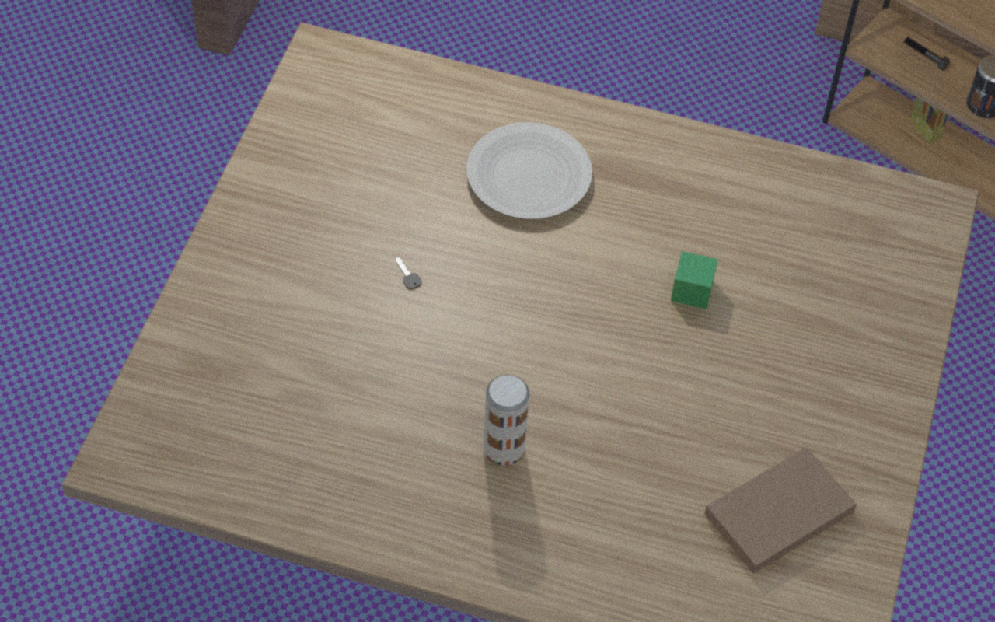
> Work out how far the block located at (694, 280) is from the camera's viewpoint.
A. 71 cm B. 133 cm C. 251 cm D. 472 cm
C. 251 cm
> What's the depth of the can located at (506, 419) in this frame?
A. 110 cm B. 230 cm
B. 230 cm
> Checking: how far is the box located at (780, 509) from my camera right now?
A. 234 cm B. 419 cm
A. 234 cm
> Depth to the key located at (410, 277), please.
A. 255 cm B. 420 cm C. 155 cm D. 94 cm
A. 255 cm
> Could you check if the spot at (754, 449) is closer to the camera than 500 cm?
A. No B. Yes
B. Yes
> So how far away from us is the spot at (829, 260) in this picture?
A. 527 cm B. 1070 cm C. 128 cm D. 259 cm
D. 259 cm
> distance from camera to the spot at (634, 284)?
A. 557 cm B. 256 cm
B. 256 cm
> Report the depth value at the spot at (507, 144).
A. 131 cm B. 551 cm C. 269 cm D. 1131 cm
C. 269 cm
